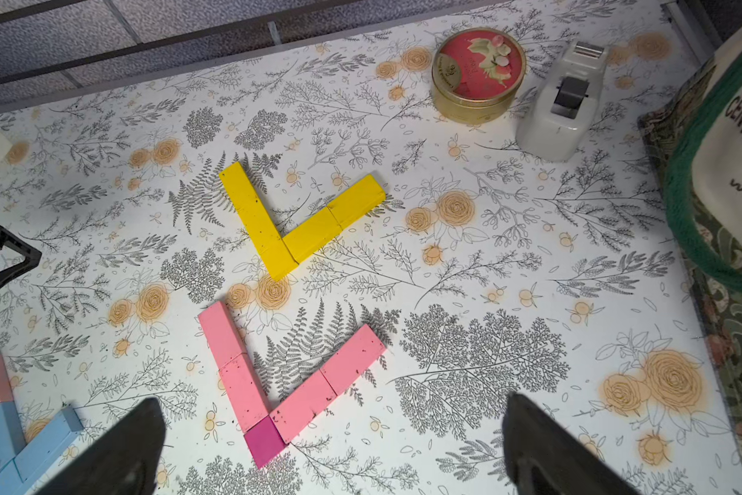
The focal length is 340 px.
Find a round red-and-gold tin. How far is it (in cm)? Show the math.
Position in the image: (479, 60)
Endpoints: (461, 122), (492, 28)
Apparent size = √((492 − 461)² + (122 − 28)²) = 99 px
Physical size ≈ 10.9 cm
Depth = focal length × physical size / apparent size = 340 × 10.9 / 99 = 37.4 cm
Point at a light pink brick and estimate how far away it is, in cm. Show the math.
Position in the image: (361, 352)
Endpoints: (329, 382), (376, 336)
Apparent size = √((376 − 329)² + (382 − 336)²) = 66 px
Physical size ≈ 6.0 cm
Depth = focal length × physical size / apparent size = 340 × 6.0 / 66 = 30.9 cm
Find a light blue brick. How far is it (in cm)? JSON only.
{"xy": [0, 426], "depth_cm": 37.0}
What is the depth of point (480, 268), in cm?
35.1
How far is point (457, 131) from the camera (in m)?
0.411
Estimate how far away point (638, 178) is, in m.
0.353
